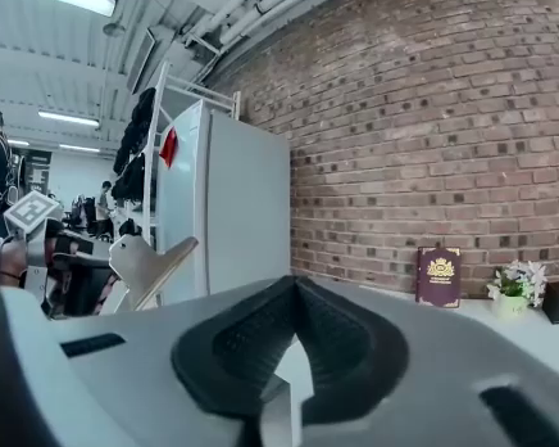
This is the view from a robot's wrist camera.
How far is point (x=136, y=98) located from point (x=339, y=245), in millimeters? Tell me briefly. It's about 3503 mm.
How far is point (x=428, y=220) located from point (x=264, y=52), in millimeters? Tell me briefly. It's about 1664 mm.
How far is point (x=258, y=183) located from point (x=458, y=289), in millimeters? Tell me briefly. It's about 910 mm.
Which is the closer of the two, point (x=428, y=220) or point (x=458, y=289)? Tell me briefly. Point (x=458, y=289), it seems.
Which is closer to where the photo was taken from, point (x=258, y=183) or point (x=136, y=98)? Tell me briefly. Closer: point (x=258, y=183)
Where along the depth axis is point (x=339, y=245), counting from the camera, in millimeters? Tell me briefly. Roughly 955 mm from the viewpoint.
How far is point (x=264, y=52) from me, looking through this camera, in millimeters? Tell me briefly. Maybe 1197 mm.
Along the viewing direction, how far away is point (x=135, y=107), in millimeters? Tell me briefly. Looks like 959 mm.
